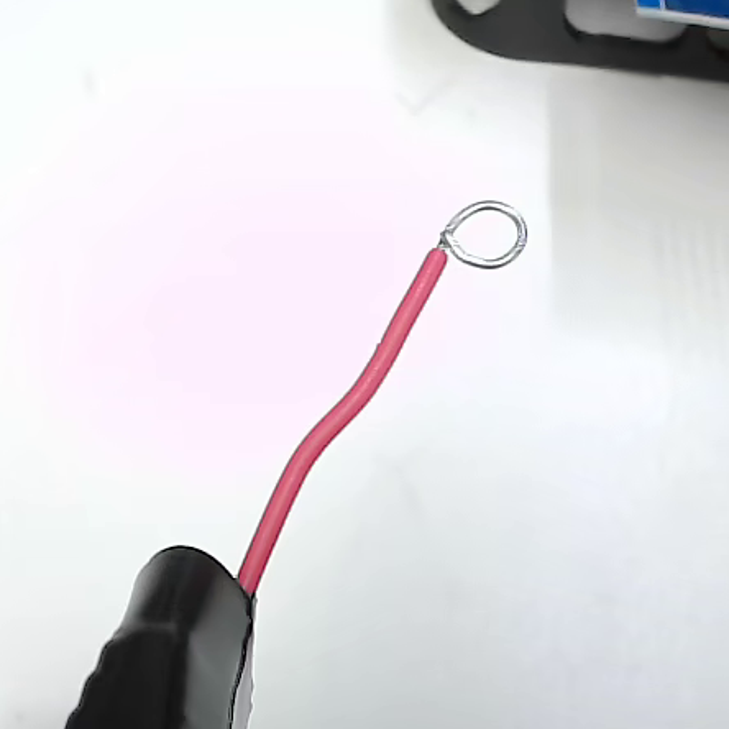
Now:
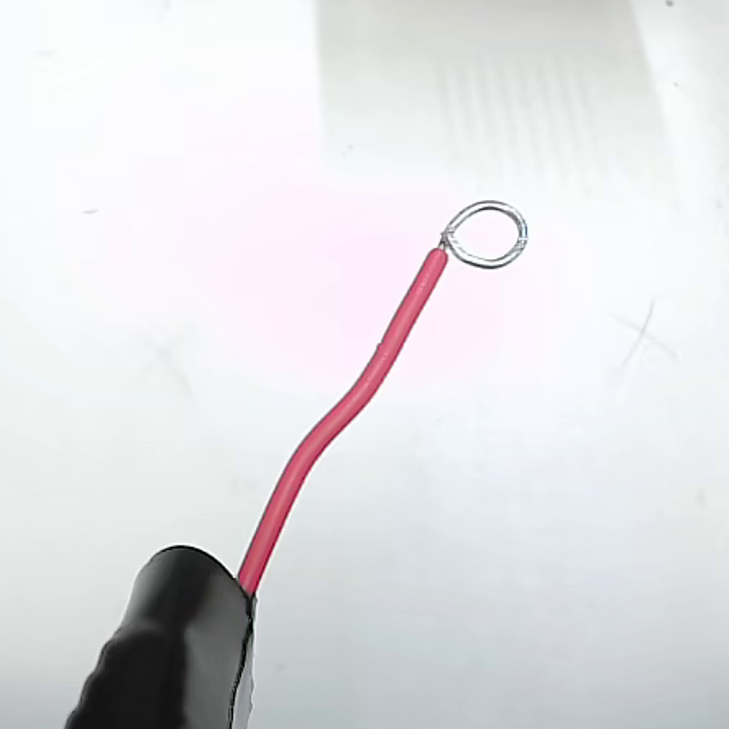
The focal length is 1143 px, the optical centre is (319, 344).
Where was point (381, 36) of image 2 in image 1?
[612, 180]
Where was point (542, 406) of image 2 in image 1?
[725, 538]
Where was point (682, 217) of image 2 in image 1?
out of view
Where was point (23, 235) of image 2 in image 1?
[274, 335]
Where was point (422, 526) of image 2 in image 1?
[613, 636]
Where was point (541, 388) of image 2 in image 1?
[726, 522]
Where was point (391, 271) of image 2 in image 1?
[608, 405]
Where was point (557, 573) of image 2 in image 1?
[720, 686]
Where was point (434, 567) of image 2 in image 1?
[618, 673]
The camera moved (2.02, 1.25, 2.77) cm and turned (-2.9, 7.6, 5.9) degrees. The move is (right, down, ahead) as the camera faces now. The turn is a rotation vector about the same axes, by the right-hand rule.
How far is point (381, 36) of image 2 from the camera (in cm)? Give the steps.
Same point in image 1: (612, 180)
Lens distortion: too large to triangulate
Estimated depth: about 30.0 cm
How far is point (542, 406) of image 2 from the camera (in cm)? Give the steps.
Same point in image 1: (725, 538)
Lens distortion: too large to triangulate
Estimated depth: about 25.3 cm
